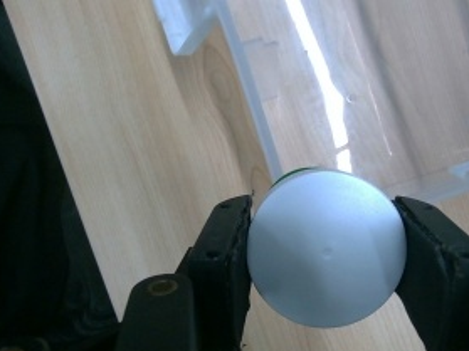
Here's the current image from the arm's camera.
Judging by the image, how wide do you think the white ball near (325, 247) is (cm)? 3.9 cm
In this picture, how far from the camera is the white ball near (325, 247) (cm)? 8.9 cm
